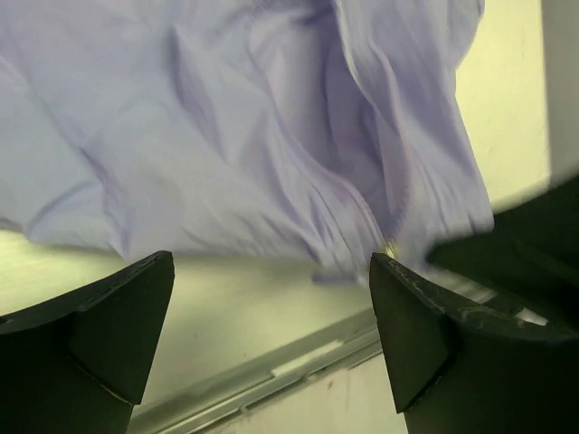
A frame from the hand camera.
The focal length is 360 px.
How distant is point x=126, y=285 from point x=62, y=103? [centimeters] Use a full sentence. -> The actual distance between point x=62, y=103 and point x=126, y=285 is close to 16.3 cm.
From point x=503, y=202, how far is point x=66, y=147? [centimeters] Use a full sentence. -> Point x=66, y=147 lies at a distance from point x=503, y=202 of about 50.8 cm.
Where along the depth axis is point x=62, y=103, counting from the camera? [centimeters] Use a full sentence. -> From the viewpoint of this photo, point x=62, y=103 is 21.1 cm away.
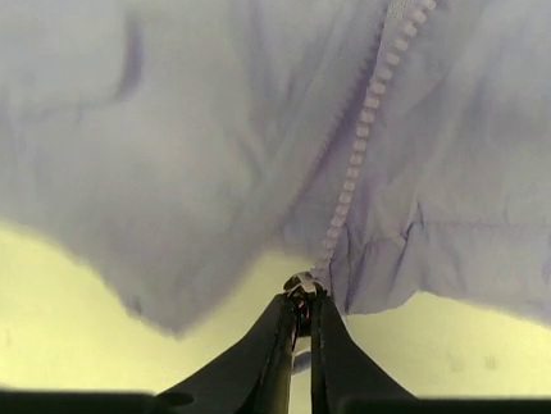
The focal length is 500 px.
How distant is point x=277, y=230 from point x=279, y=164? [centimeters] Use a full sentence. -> The actual distance between point x=279, y=164 and point x=277, y=230 is close to 2.8 cm.
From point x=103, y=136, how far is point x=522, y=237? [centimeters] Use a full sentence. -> Point x=522, y=237 lies at a distance from point x=103, y=136 of about 16.4 cm.
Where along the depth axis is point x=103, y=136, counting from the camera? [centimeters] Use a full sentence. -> From the viewpoint of this photo, point x=103, y=136 is 20.0 cm away.
